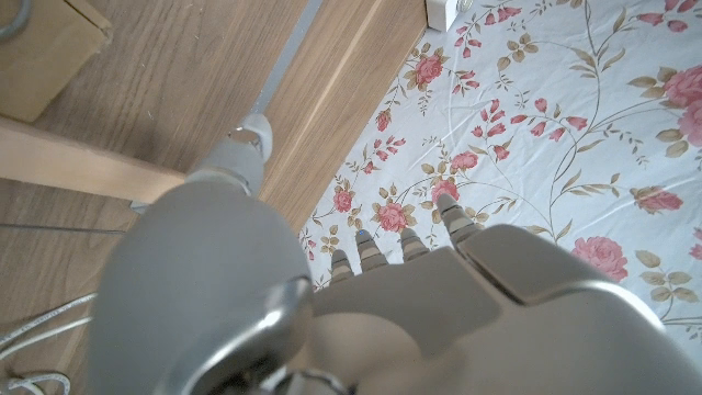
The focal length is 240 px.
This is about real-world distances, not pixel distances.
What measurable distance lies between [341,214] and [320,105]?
0.228 m

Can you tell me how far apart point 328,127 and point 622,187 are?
0.451 meters

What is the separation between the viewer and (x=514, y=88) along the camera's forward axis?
0.422m

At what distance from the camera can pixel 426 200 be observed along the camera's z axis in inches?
18.55

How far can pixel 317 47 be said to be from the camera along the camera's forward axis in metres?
0.337

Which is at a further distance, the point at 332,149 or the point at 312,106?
the point at 332,149

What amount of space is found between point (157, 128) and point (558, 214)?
0.544 meters

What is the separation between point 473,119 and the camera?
17.61 inches

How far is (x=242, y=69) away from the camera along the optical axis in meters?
0.279

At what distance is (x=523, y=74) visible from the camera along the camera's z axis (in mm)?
418

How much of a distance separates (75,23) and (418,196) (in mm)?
457

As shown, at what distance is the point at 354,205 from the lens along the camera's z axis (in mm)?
539

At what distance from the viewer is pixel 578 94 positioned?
379mm

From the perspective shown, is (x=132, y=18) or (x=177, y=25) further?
(x=177, y=25)

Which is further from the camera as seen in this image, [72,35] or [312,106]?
[312,106]

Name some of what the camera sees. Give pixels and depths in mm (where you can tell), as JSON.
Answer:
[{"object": "package", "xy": [45, 44]}, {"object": "bar", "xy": [66, 159], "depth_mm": 145}]

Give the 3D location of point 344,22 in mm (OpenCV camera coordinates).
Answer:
(-1, -239, 350)

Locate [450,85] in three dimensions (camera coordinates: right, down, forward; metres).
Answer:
(0.203, -0.212, 0.474)
